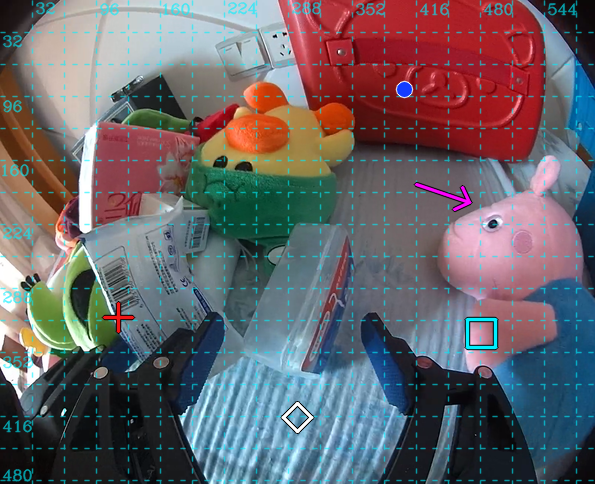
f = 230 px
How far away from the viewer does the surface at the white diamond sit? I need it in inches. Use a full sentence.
Measured from the camera, the surface at the white diamond is 4.8 inches away.
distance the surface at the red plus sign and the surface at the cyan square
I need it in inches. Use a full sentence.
The Euclidean distance from the surface at the red plus sign to the surface at the cyan square measures 7.4 inches.
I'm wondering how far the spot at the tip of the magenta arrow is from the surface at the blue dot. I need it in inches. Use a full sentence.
The distance of the surface at the blue dot from the spot at the tip of the magenta arrow is about 4.9 inches.
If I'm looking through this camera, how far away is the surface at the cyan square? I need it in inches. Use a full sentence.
The surface at the cyan square lies at roughly 3.2 inches from the camera.
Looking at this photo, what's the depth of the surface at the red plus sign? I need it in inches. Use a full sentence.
The photo places the surface at the red plus sign at a depth of 3.6 inches.
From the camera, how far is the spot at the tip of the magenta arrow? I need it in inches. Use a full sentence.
The depth at the spot at the tip of the magenta arrow is 6.7 inches.
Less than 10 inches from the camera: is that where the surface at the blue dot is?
Yes.
